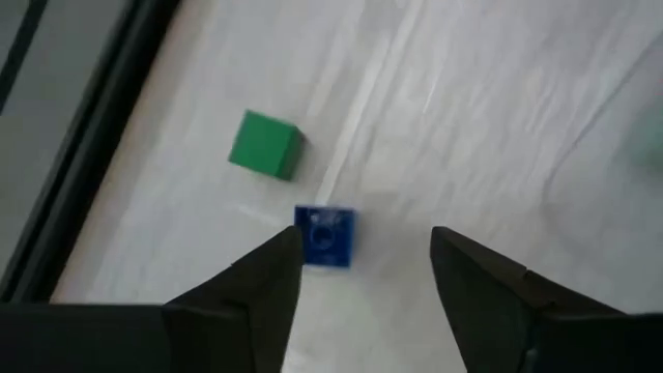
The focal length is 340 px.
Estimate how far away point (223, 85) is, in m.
0.223
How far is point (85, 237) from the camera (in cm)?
22.8
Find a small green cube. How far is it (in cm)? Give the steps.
Location: (265, 150)
Edges: (237, 135), (298, 156)
Size in the image = √((298 - 237)² + (156 - 135)²) = 65 px
Physical size ≈ 3.6 cm
Depth = focal length × physical size / size in the image = 340 × 3.6 / 65 = 18.8 cm
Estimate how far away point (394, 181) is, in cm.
20.2
